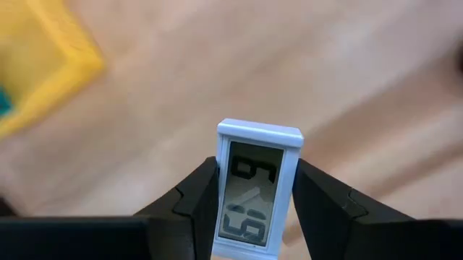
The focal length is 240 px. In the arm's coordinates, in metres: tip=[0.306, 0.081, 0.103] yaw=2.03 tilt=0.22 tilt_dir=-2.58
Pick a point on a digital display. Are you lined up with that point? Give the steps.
Digital display: at (255, 159)
Where the gripper would land: (254, 172)
Gap right in the picture ≈ -0.001 m
Gap up in the picture ≈ 0.009 m
Picture right, in the arm's axes = (cos(yaw), sin(yaw)) = (cos(2.03), sin(2.03)) = (-0.443, 0.896)
Picture up, in the arm's axes = (-sin(yaw), cos(yaw)) = (-0.896, -0.443)
Move = gap right * picture right + gap up * picture up = -0.001 * (-0.443, 0.896) + 0.009 * (-0.896, -0.443) = (-0.008, -0.005) m
Target = tip + move = (0.306, 0.081) + (-0.008, -0.005) = (0.298, 0.076) m
Length of the move = sqrt((-0.008)^2 + (-0.005)^2) = 0.009 m
Lined up (within 0.02 m)? 0.009 < 0.02, so yes
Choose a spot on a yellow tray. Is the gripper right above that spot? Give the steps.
Yellow tray: at (51, 60)
Where the gripper would land: (254, 172)
Gap right in the picture ≈ -0.168 m
Gap up in the picture ≈ 0.069 m
Picture right, in the arm's axes = (cos(yaw), sin(yaw)) = (cos(2.03), sin(2.03)) = (-0.443, 0.896)
Picture up, in the arm's axes = (-sin(yaw), cos(yaw)) = (-0.896, -0.443)
Move = gap right * picture right + gap up * picture up = -0.168 * (-0.443, 0.896) + 0.069 * (-0.896, -0.443) = (0.013, -0.181) m
Target = tip + move = (0.306, 0.081) + (0.013, -0.181) = (0.319, -0.100) m
Length of the move = sqrt(0.013^2 + (-0.181)^2) = 0.181 m
Lined up (within 0.02 m)? 0.181 >= 0.02, so no
